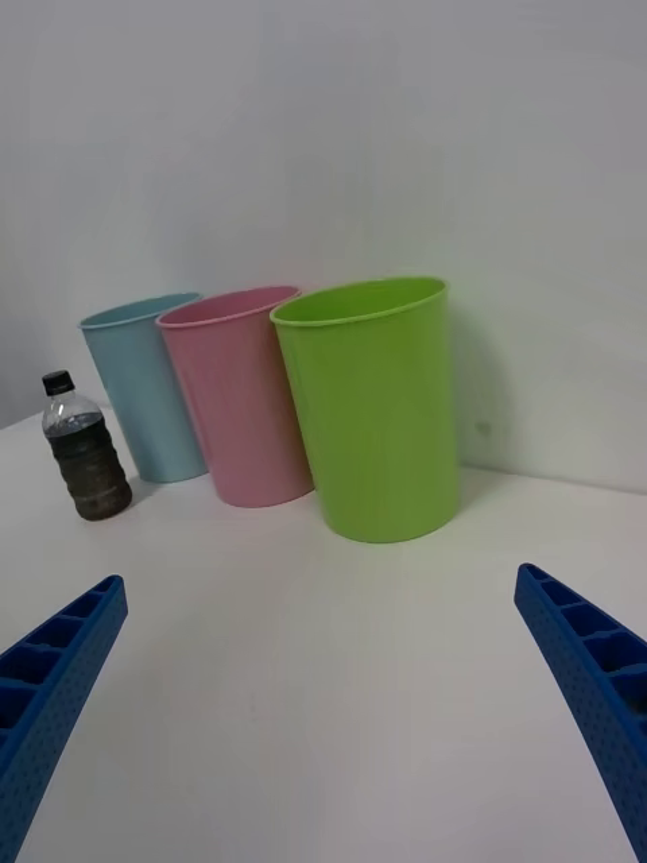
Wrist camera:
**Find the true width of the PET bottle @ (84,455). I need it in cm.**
6.8 cm

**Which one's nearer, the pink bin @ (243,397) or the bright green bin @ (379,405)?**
The bright green bin

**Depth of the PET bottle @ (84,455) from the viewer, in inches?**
24.6 in

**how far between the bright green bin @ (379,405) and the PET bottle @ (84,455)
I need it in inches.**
14.8 in

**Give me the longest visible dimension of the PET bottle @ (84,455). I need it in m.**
0.189 m

